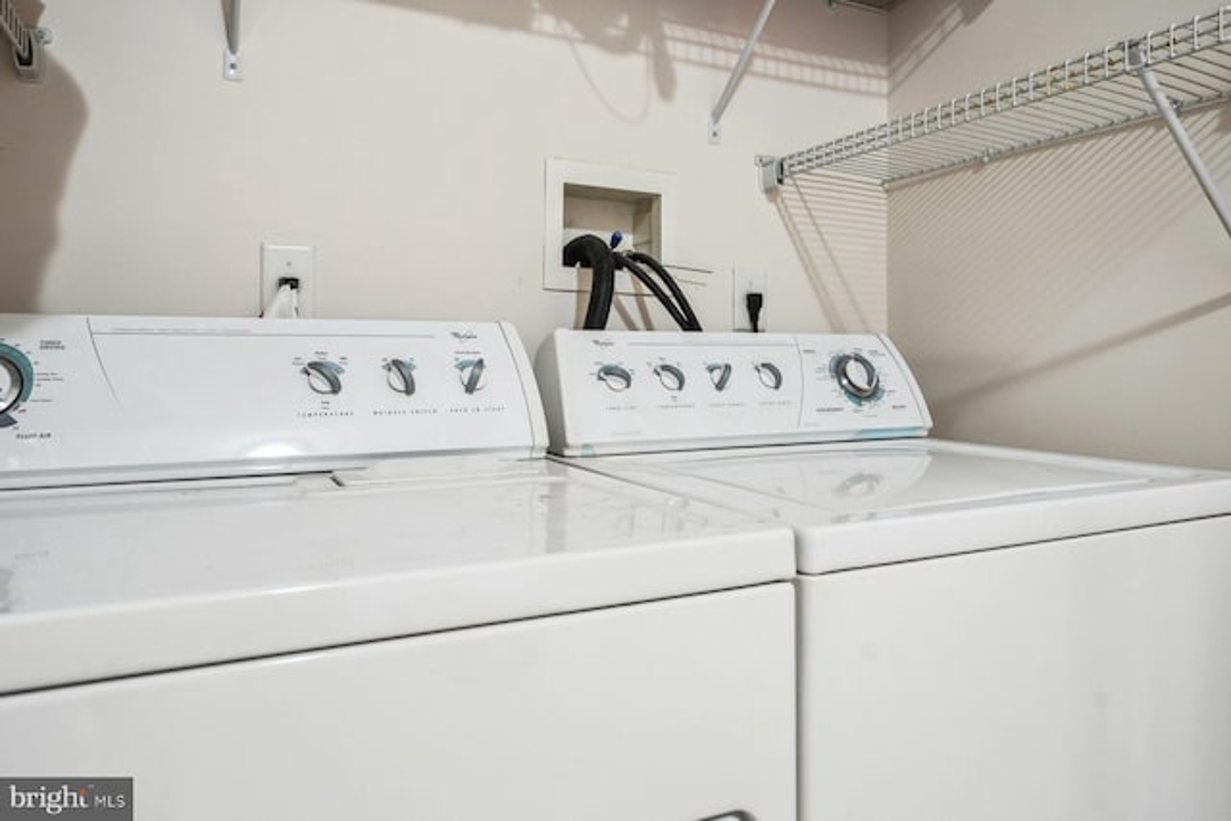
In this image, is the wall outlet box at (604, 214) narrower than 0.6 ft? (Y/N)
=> N.
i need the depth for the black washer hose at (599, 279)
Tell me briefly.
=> 4.7 ft.
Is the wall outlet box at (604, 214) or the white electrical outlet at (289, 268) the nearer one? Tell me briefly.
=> Closer: the white electrical outlet
